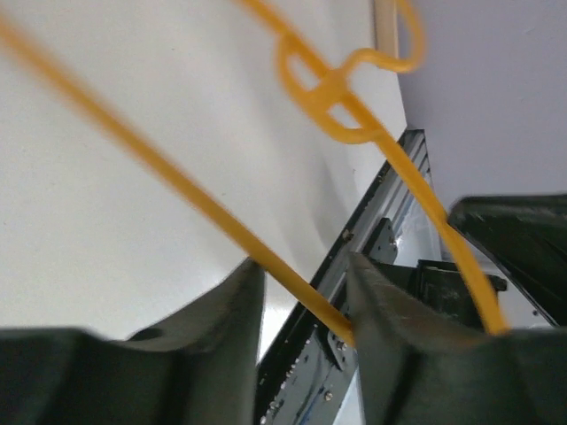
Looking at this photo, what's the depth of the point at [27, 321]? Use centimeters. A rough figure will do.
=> That's 19 cm.
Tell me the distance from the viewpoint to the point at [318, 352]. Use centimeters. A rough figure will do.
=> The camera is 39 cm from the point at [318, 352].
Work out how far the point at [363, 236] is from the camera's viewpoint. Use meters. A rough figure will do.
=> Around 0.47 m.
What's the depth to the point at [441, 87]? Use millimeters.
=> About 567 mm from the camera.
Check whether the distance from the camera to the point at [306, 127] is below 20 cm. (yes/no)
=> No
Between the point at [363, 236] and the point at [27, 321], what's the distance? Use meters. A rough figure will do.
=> Around 0.36 m.
